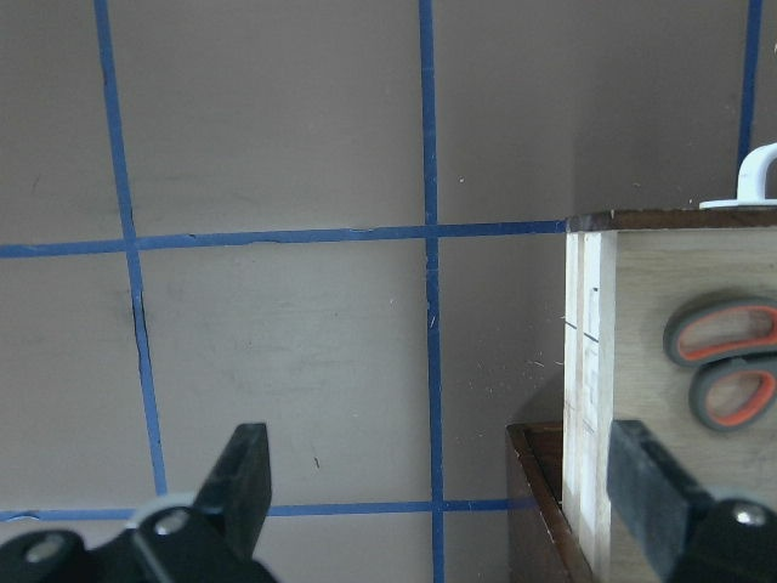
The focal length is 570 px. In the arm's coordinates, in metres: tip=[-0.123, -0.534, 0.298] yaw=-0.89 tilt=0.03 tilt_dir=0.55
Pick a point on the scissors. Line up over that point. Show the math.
Scissors: pixel (726, 339)
Where the gripper would land: (419, 275)
Offset right in the picture ≈ 0.178 m
Offset up in the picture ≈ -0.023 m
Picture right, in the arm's axes = (cos(yaw), sin(yaw)) = (cos(-0.89), sin(-0.89)) = (0.629, -0.777)
Picture up, in the arm's axes = (-sin(yaw), cos(yaw)) = (0.777, 0.629)
Move = offset right * picture right + offset up * picture up = 0.178 * (0.629, -0.777) + (-0.023) * (0.777, 0.629) = (0.094, -0.153) m
New position = tip + move = (-0.123, -0.534) + (0.094, -0.153) = (-0.029, -0.687) m
Length of the move = sqrt(0.094^2 + (-0.153)^2) = 0.180 m
Lined up before moving (within 0.02 m)? 0.180 >= 0.02, so no
